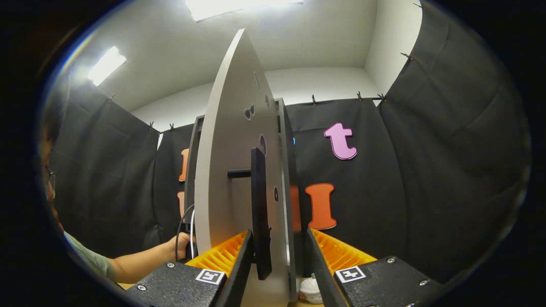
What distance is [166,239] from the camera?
653 millimetres

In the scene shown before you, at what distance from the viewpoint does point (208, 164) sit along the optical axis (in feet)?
0.411

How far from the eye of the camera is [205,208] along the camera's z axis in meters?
0.109

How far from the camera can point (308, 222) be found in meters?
0.719

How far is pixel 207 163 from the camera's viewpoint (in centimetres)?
12.5

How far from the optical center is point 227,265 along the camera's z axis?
0.247ft

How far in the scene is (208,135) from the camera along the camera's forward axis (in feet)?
0.451

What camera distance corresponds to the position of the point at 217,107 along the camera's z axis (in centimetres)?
15.2
